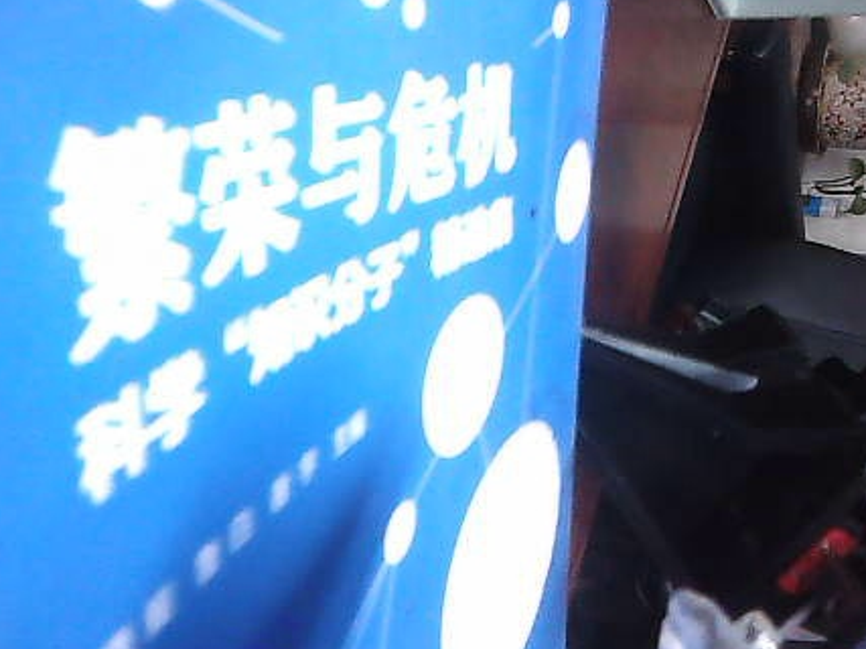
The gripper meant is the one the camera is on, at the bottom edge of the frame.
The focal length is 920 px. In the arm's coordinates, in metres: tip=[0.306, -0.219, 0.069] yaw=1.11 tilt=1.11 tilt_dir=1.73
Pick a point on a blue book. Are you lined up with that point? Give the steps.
Blue book: pixel (171, 102)
Spot straight below the gripper: (209, 609)
Offset right in the picture: about -0.016 m
Offset up in the picture: about 0.052 m
Picture right, in the arm's axes = (cos(yaw), sin(yaw)) = (cos(1.11), sin(1.11)) = (0.445, 0.896)
Picture up, in the arm's axes = (-sin(yaw), cos(yaw)) = (-0.896, 0.445)
Move = offset right * picture right + offset up * picture up = -0.016 * (0.445, 0.896) + 0.052 * (-0.896, 0.445) = (-0.054, 0.009) m
Target = tip + move = (0.306, -0.219) + (-0.054, 0.009) = (0.252, -0.210) m
Length of the move = sqrt((-0.054)^2 + 0.009^2) = 0.055 m
Lined up (within 0.02 m)? 0.055 >= 0.02, so no
